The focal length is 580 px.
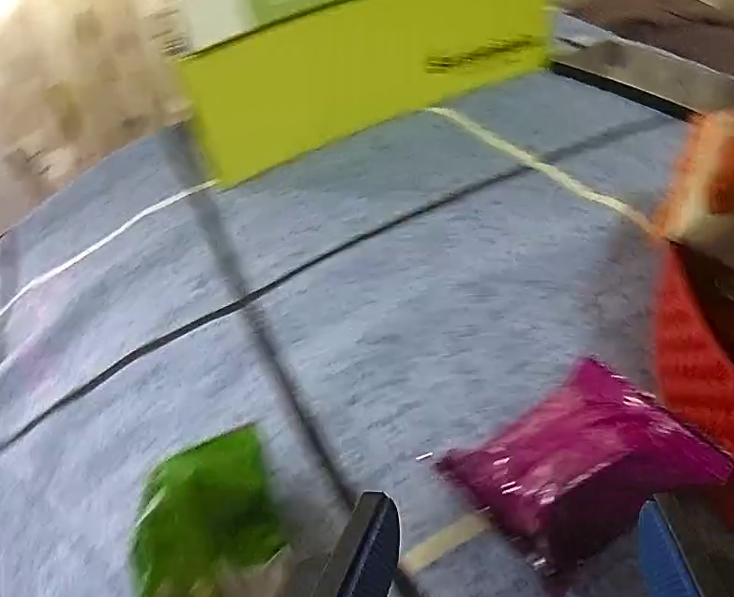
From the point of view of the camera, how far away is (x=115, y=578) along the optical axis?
0.176 m

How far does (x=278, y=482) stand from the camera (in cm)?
19.1

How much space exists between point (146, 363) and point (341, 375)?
0.332 ft

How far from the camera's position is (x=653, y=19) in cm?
56.0

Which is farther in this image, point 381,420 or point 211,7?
point 211,7

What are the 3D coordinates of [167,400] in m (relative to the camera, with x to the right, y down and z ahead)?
(-0.087, 0.040, 0.235)

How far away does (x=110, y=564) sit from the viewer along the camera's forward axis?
0.182 meters

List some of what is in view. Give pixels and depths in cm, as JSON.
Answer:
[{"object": "green packet", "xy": [204, 525], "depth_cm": 15.0}]

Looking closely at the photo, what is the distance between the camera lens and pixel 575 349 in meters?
0.199

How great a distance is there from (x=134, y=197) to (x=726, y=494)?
16.07 inches

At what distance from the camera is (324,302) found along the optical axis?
25.4cm

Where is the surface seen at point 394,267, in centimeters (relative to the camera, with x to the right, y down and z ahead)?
(1.2, -1.4, 26.1)

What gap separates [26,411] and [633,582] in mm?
281

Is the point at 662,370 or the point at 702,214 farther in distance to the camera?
the point at 662,370

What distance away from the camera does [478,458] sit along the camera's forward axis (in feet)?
0.498

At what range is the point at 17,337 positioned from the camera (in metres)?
0.314

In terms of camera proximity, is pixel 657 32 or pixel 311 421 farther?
pixel 657 32

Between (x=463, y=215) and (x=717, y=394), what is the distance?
173mm
